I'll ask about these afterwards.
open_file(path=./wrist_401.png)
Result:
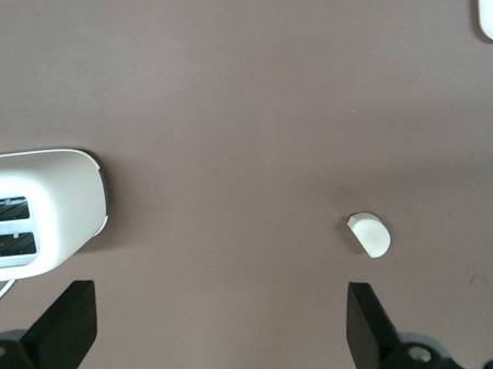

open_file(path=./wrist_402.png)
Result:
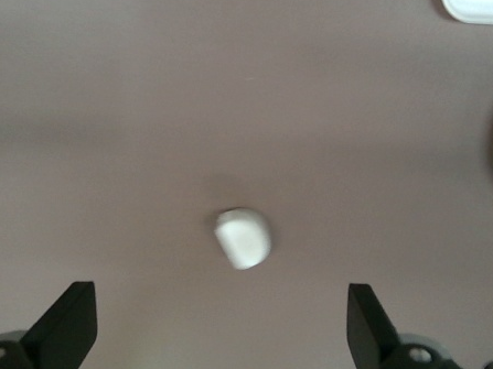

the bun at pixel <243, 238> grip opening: 5.8 cm
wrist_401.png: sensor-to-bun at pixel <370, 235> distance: 60.1 cm
